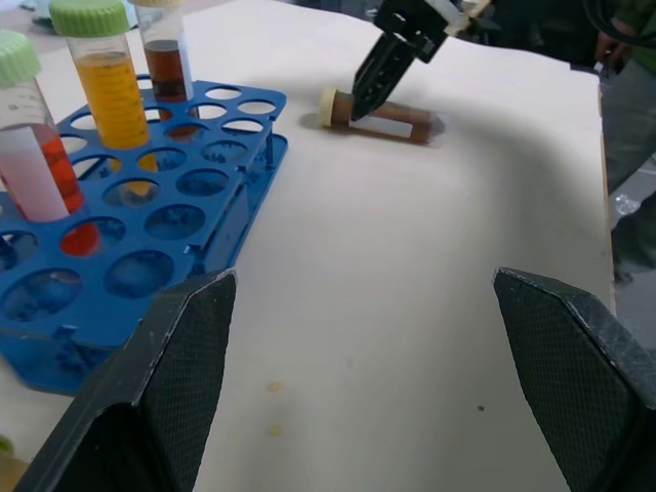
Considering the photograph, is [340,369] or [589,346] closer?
[589,346]

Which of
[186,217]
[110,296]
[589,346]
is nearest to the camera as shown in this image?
[589,346]

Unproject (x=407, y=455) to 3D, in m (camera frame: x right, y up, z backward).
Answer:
(0.031, -0.081, -0.157)

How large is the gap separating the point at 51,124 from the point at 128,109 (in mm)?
64

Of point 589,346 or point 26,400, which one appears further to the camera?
point 26,400

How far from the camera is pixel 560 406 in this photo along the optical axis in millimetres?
74

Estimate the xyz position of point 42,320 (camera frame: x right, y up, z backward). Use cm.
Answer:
(-10.3, -2.6, -14.4)

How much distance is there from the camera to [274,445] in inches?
6.20

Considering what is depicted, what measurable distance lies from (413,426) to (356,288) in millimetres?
79

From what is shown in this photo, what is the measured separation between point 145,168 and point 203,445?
0.204 m

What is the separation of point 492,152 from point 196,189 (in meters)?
0.258

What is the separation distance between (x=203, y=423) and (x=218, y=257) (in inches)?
5.39

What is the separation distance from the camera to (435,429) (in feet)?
0.544

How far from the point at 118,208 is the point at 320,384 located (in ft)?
0.417

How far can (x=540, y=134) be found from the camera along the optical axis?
387mm

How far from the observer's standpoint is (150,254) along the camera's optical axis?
0.175 meters

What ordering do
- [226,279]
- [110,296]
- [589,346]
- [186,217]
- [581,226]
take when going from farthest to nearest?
[581,226] → [186,217] → [110,296] → [226,279] → [589,346]

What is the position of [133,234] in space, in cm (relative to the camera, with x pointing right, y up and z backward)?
(-8.7, 0.6, -18.1)

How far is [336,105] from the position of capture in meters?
0.353

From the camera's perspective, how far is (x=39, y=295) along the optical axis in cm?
16.7

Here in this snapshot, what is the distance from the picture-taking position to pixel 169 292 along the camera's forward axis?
3.03 inches

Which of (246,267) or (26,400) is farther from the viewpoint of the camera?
(246,267)

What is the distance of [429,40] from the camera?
0.318 meters
